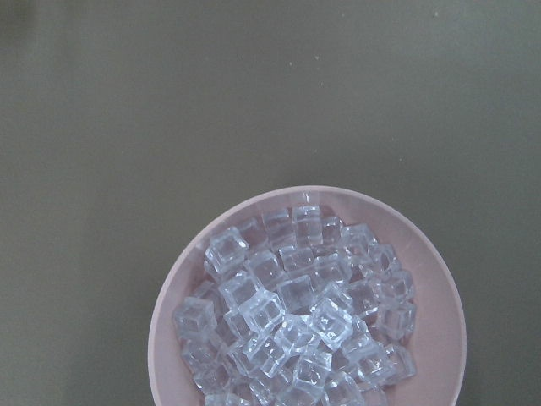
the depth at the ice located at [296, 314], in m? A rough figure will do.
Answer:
approx. 0.27 m
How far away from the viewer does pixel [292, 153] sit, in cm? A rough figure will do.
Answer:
approx. 34 cm
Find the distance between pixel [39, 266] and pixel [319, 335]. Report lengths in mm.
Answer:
approx. 225 mm
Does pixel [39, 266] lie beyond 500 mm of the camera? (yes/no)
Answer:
no
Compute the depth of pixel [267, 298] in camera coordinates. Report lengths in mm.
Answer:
approx. 272 mm
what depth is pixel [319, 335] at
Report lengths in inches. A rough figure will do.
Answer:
approx. 11 in
